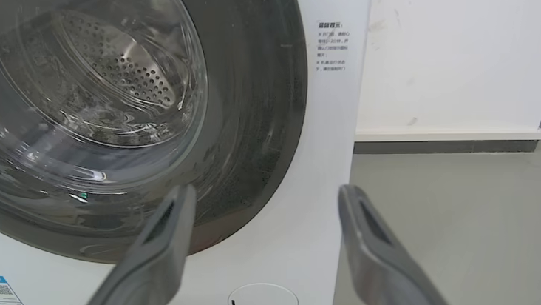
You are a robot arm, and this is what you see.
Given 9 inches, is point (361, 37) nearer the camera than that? no
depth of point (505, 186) I'd estimate 37.0 inches.
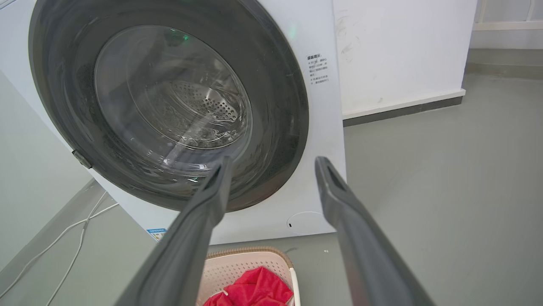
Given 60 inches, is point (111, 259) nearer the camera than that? yes
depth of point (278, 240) I'd estimate 25.7 inches.
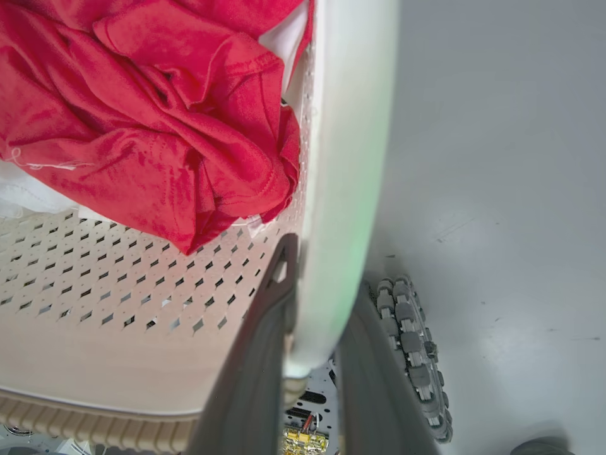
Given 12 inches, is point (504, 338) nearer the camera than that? no
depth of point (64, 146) I'd estimate 6.8 inches.
